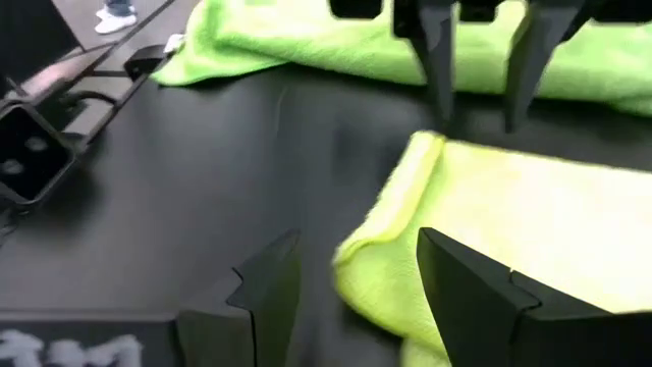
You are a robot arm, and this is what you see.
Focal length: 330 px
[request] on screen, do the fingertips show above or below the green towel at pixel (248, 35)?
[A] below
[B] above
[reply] [A]
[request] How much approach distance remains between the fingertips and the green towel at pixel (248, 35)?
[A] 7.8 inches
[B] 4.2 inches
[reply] [A]
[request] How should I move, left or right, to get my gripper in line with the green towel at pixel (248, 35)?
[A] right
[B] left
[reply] [B]
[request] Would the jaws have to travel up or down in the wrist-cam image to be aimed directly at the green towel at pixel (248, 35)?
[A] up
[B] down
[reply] [A]
